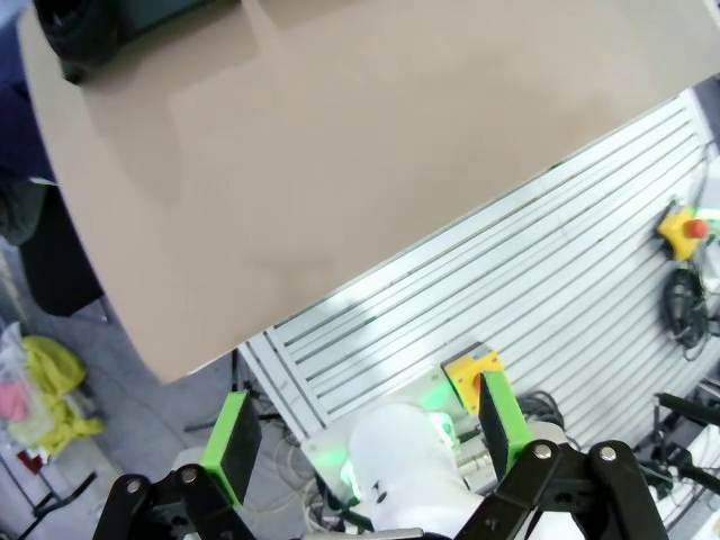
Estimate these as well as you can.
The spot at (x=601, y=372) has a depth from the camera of 65 centimetres.
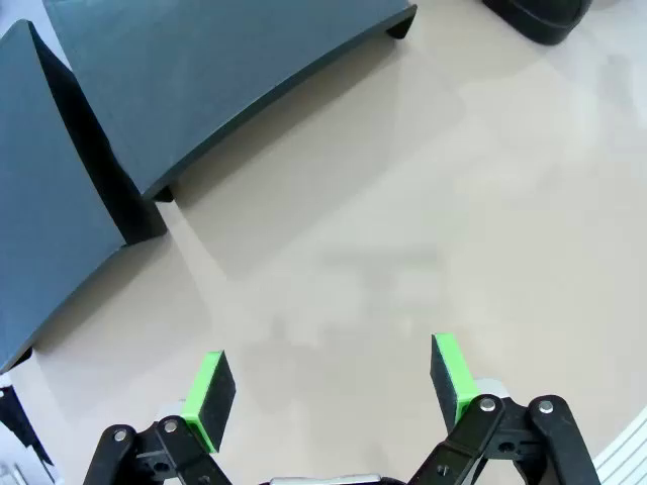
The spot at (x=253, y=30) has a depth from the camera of 19 centimetres.
